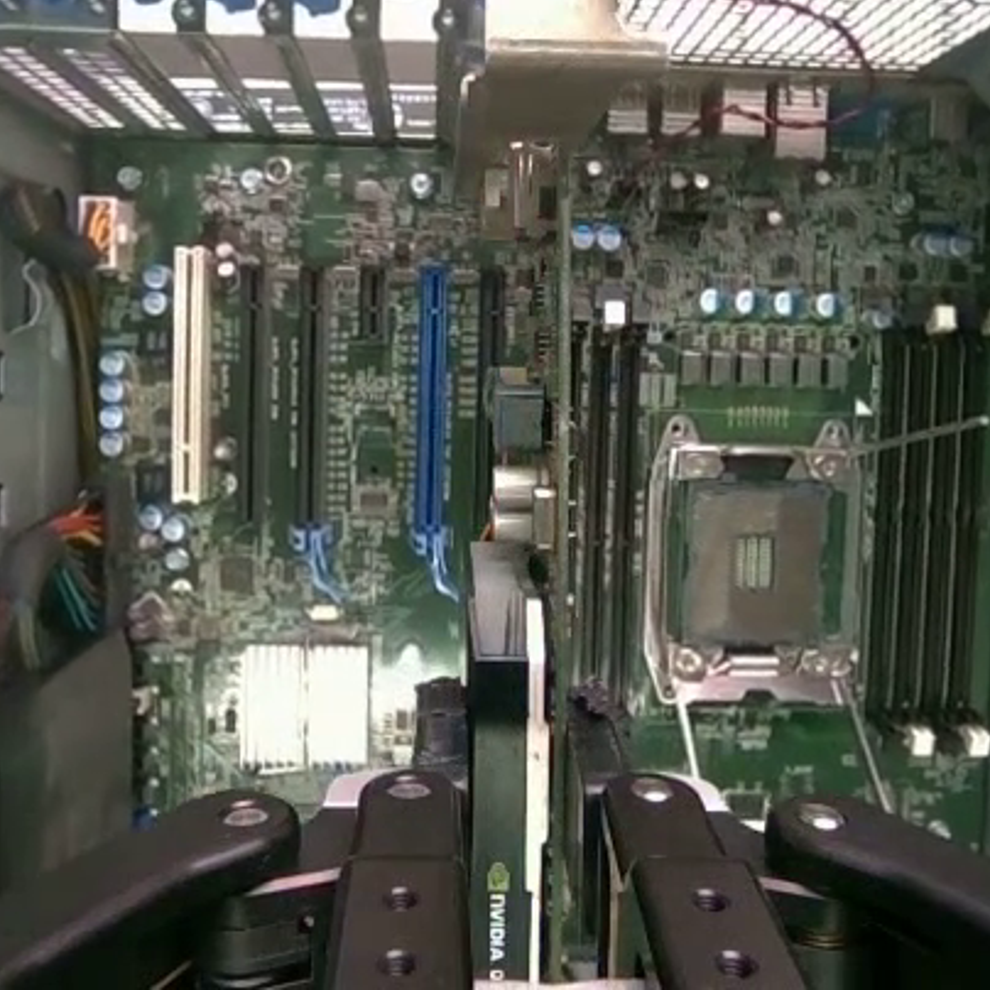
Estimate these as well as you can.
Does the CPU socket appear somewhere other than right of the photo's centre?
1. no
2. yes
1
If this picture were projected onto a screen, which side would the CPU socket be on for the audience in front: right or left?
1. right
2. left
1
